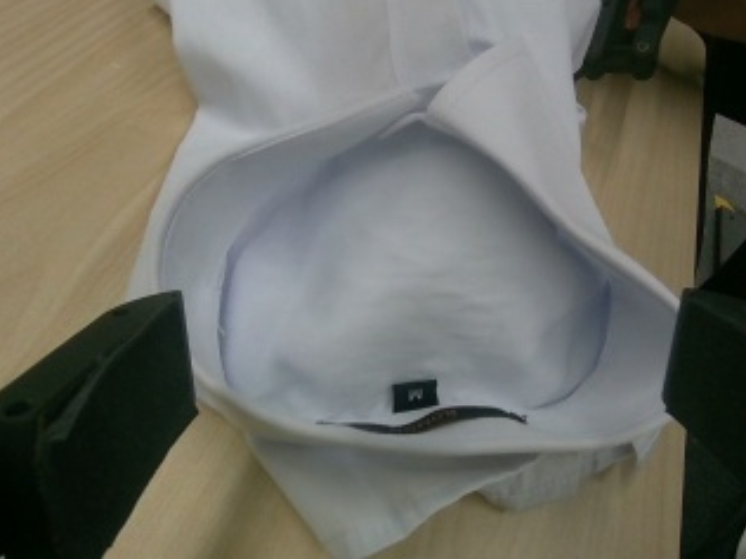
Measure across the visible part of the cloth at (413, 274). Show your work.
True size ~ 16.0 cm
Opposite edges: (133, 274), (650, 274)
Size in pixels = 650 - 133 = 517 px
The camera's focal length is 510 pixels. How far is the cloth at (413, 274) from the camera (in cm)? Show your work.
Distance from the camera = focal length * true size / size in pixels = 510 * 16.0 / 517 = 15.8 cm
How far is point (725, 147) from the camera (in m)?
1.503
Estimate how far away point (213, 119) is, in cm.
21.5
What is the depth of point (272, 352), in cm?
15.5
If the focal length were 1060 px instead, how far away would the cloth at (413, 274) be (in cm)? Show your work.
Distance from the camera = focal length * true size / size in pixels = 1060 * 16.0 / 517 = 32.8 cm
